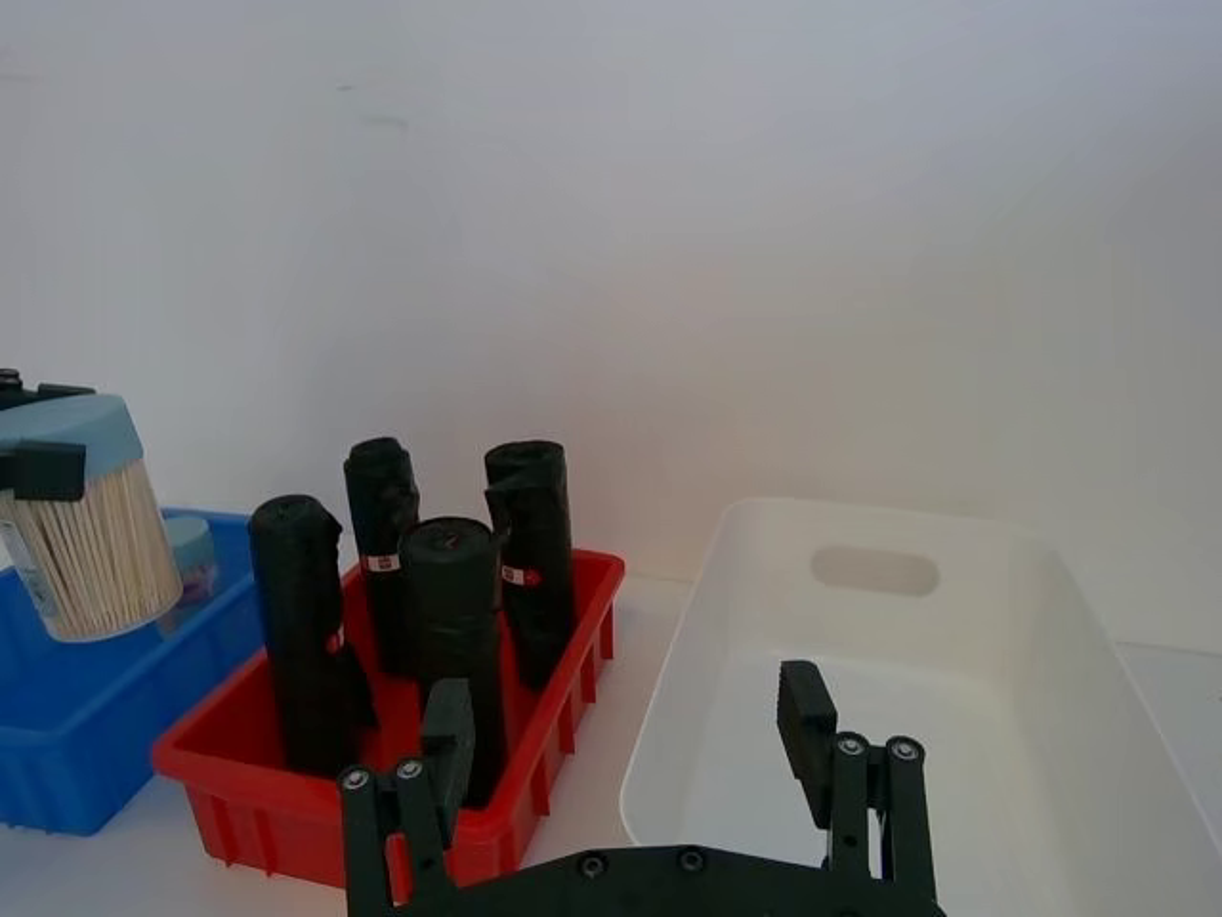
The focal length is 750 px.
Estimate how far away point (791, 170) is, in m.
0.48
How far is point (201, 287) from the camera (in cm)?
64.3
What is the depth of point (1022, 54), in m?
0.43
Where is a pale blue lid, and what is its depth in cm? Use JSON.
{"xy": [96, 421], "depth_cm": 25.9}
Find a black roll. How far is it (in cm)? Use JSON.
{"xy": [325, 702], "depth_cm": 39.7}
